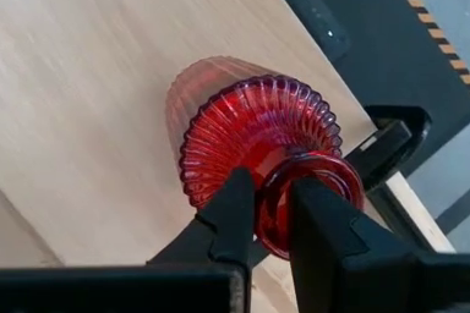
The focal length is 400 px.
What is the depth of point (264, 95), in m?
0.123
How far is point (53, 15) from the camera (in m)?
0.221
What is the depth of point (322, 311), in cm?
7.4
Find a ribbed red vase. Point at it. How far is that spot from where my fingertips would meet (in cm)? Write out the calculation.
Where the fingertips would meet: pixel (268, 184), depth ≈ 10.9 cm
Ribbed red vase: pixel (251, 120), depth ≈ 12.1 cm
Ahead = object depth − fingertip depth = 12.1 − 10.9 = 1.2 cm
Right of the fingertips ≈ -0.4 cm
Down from the fingertips ≈ -1.7 cm
Total distance = √(ahead² + right² + down²) = √(1.2² + (-0.4)² + (-1.7)²) = 2.1 cm
